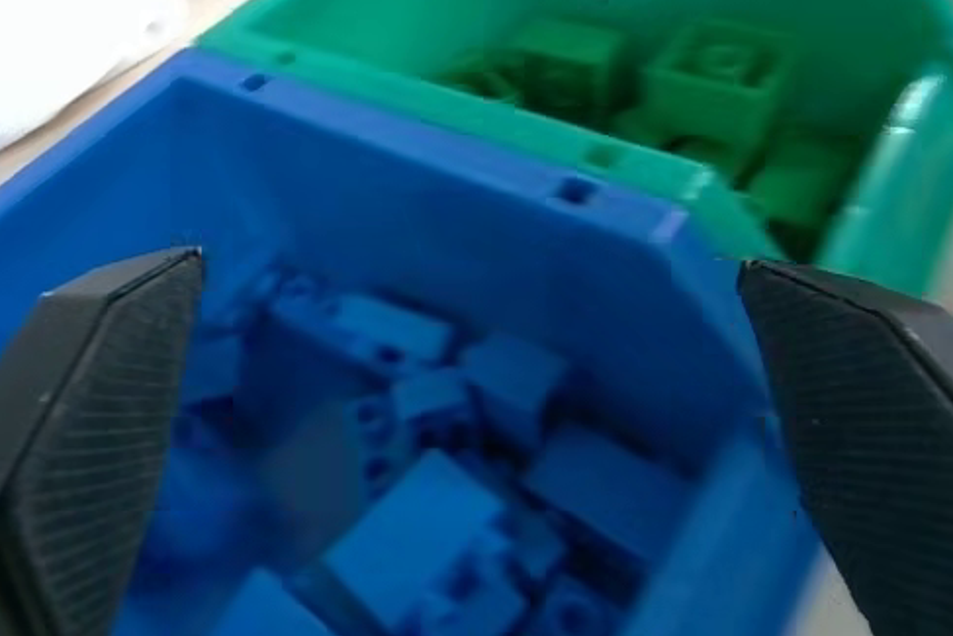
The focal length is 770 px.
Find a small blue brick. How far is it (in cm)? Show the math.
Position in the image: (519, 376)
Edges: (460, 367), (548, 406)
Size in pixels = √((548 - 460)² + (406 - 367)²) = 96 px
Actual size ≈ 2.2 cm
Distance from the camera = focal length · actual size / size in pixels = 770 · 2.2 / 96 = 17.6 cm
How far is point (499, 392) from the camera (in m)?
0.172
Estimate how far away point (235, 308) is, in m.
0.224
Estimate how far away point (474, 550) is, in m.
0.151
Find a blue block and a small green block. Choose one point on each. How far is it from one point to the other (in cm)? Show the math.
Blue block: at (623, 498), depth ≈ 15.8 cm
Small green block: at (715, 87), depth ≈ 21.1 cm
Gap across the image ≈ 10.3 cm
Depth gap = 21.1 - 15.8 = 5.3 cm
Total distance = √(gap across the image² + depth gap²) = √(10.3² + 5.3²) = 11.6 cm
